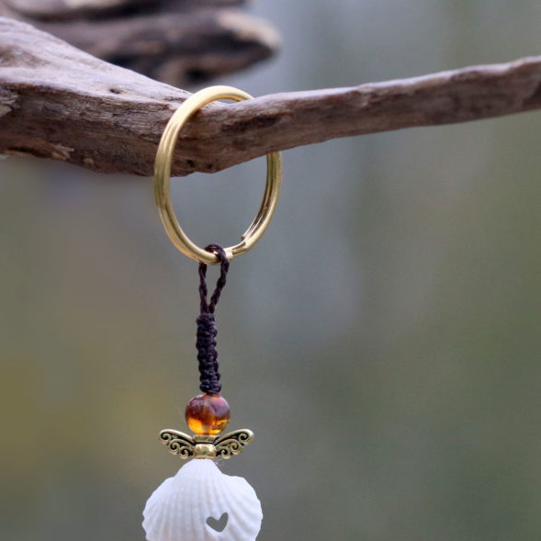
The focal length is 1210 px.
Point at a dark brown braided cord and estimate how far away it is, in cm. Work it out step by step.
Pixel: (210, 326)
Edges: (207, 392), (214, 243)
Size in pixels = √((214 - 207)² + (392 - 243)²) = 149 px
True size ≈ 2.8 cm
Depth = focal length · true size / size in pixels = 1210 · 2.8 / 149 = 22.7 cm
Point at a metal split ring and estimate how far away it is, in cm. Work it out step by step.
Pixel: (166, 179)
Edges: (190, 96), (229, 258)
Size in pixels = √((229 - 190)² + (258 - 96)²) = 167 px
True size ≈ 2.9 cm
Depth = focal length · true size / size in pixels = 1210 · 2.9 / 167 = 21.0 cm
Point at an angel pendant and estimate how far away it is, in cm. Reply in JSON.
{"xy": [204, 494], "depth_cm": 22.0}
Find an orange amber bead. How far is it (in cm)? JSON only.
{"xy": [208, 414], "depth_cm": 22.2}
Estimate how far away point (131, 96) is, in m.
0.22
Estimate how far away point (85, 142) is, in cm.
22.4
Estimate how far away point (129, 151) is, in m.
0.22
